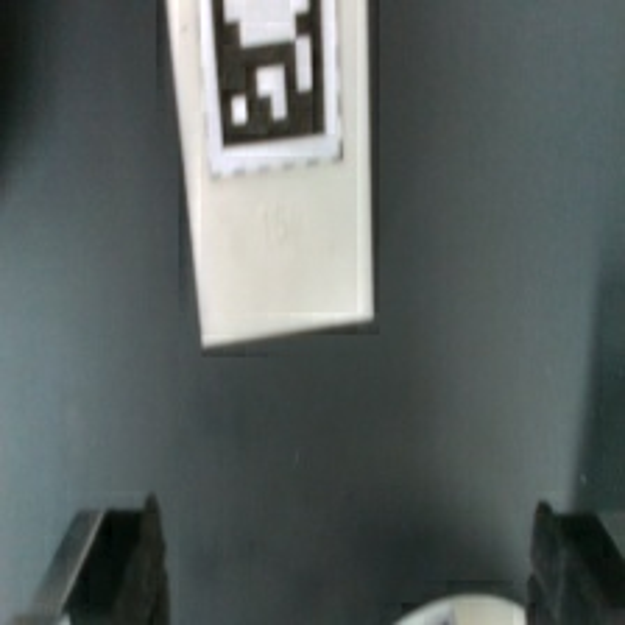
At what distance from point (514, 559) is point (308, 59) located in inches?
4.64

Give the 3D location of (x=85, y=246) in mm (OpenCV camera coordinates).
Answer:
(-63, -9, 120)

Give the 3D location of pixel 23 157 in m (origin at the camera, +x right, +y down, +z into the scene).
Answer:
(-0.076, -0.022, 0.114)

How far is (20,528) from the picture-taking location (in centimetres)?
13.7

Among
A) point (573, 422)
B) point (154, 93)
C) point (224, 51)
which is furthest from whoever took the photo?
point (573, 422)

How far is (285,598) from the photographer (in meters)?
0.14

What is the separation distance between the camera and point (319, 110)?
0.08 m

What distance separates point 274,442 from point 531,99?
90 millimetres

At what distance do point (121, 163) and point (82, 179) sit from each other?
0.42 inches

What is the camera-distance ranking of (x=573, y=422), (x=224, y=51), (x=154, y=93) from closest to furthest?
(x=224, y=51) < (x=154, y=93) < (x=573, y=422)

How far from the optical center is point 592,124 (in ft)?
0.39

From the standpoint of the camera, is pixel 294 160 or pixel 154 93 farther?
pixel 154 93

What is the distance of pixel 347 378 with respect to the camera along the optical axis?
0.13m

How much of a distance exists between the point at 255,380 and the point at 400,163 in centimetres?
5.4

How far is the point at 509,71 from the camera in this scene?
0.12 meters

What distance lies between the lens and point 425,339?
5.08 inches

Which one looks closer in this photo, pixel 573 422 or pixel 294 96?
pixel 294 96

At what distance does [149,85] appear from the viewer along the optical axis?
11.2 centimetres

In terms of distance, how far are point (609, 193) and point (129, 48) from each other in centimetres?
13.0

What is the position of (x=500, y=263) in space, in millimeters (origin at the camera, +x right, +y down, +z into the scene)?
(52, -7, 126)

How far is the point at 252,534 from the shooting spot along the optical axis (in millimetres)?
140
